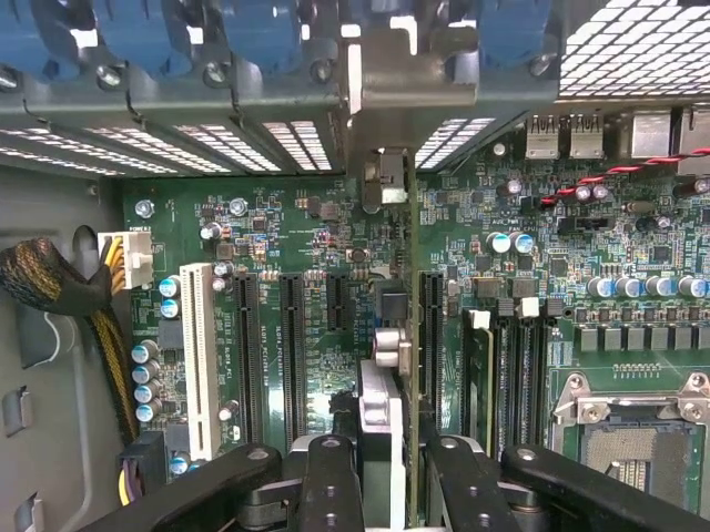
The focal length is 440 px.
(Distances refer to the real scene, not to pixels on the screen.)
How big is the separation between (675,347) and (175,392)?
0.227m

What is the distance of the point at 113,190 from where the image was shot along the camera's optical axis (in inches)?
7.71

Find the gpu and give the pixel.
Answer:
(379, 405)

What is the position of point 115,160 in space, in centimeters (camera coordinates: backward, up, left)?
(-14.5, 3.7, 8.0)

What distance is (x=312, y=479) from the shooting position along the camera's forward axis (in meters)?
0.088

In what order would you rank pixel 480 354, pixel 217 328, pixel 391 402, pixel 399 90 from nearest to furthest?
pixel 399 90 → pixel 391 402 → pixel 480 354 → pixel 217 328

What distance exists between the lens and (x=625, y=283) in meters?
0.189

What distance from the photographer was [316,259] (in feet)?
0.642

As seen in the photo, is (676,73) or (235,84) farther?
(676,73)

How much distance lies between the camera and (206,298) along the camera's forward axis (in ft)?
0.620

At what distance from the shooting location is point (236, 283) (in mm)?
192

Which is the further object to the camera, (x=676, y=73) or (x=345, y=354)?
(x=345, y=354)

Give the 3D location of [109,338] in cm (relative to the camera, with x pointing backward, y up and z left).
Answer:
(-18.4, -2.8, 10.4)

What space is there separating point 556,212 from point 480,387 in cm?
8.4

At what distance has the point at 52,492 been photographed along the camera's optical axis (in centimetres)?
15.8

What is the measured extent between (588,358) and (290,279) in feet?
0.461

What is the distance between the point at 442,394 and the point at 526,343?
0.145ft

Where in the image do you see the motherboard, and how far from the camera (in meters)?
(300, 233), 0.195 meters

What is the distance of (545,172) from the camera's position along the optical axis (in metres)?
0.190
